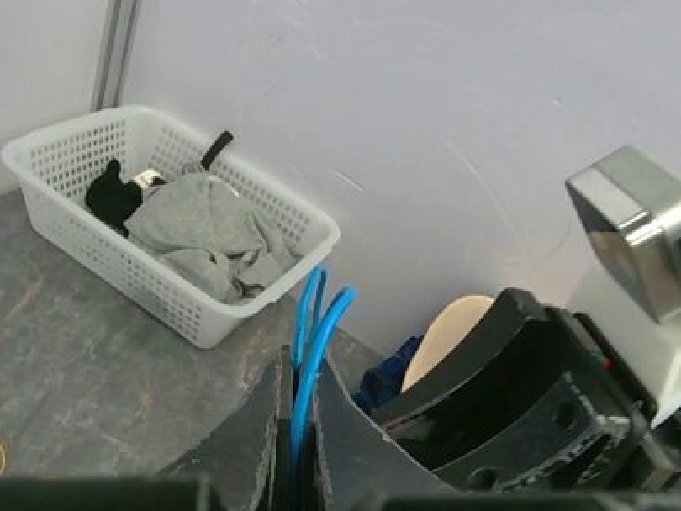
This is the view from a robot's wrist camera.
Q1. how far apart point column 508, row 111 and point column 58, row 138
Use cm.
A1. About 52.3 centimeters.

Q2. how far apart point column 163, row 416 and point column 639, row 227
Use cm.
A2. About 55.8 centimeters.

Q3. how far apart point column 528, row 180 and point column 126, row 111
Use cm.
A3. About 52.4 centimeters.

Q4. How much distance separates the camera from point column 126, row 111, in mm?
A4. Close to 876 millimeters.

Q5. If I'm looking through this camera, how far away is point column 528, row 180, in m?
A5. That's 0.734 meters.

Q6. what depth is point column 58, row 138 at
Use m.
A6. Roughly 0.780 meters.

